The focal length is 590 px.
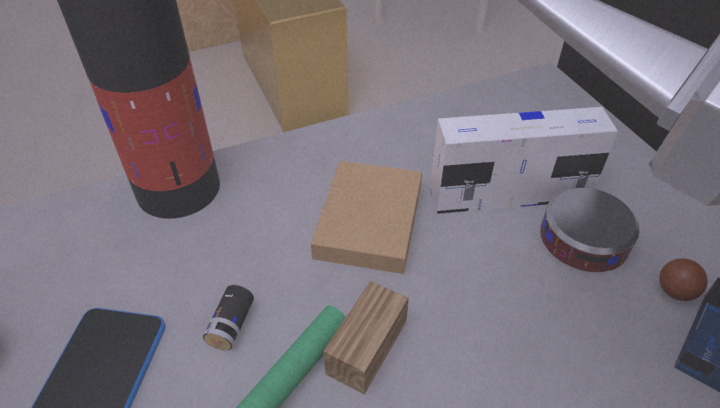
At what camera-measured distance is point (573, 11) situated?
24.5 cm

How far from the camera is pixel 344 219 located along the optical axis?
56.5cm

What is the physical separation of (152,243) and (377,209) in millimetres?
223

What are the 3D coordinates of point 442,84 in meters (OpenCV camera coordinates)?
(0.274, -0.395, 1.942)

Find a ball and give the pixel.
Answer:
(683, 279)

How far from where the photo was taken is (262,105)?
6.115 feet

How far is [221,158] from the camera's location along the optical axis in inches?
26.07

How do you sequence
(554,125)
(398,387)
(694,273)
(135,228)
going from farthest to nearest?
1. (135,228)
2. (554,125)
3. (694,273)
4. (398,387)

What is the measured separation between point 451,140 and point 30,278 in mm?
411

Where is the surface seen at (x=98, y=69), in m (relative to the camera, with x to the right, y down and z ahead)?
(-0.211, -0.109, 0.474)

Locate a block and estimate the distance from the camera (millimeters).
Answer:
(366, 337), 460 millimeters

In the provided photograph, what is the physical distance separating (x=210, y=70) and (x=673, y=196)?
5.513 ft

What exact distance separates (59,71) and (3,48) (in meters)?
0.291

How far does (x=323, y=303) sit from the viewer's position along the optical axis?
1.729ft

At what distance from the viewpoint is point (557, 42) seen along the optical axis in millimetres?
2124

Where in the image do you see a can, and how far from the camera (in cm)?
(589, 229), 54.1 cm

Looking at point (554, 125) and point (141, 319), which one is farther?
point (554, 125)

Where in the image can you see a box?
(368,217)

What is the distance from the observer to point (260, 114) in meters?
1.834

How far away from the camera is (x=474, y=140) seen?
537mm

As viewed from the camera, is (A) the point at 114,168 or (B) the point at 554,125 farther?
(A) the point at 114,168
